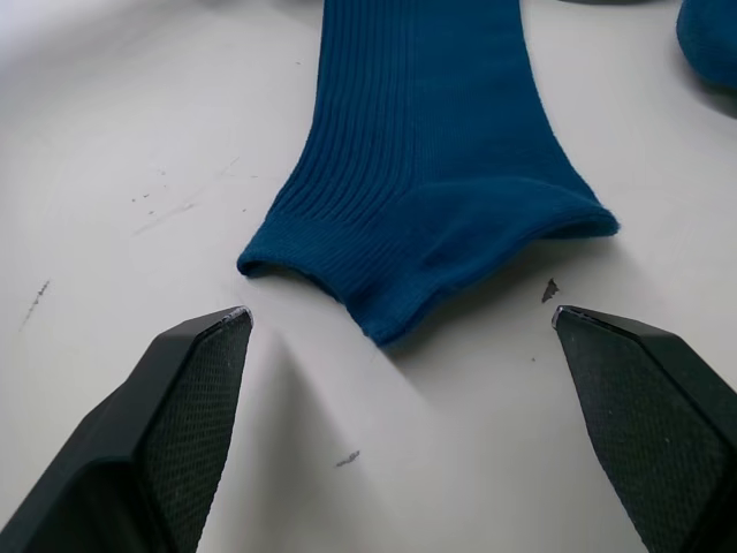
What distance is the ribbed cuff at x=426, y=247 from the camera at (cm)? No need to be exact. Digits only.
12
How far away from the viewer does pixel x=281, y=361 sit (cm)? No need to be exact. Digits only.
11
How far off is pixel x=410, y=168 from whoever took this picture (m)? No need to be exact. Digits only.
0.14
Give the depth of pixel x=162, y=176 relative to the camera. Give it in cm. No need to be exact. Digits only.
16
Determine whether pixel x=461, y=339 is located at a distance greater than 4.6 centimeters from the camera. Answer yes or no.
Yes.
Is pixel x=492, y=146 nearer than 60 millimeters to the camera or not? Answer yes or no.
No.
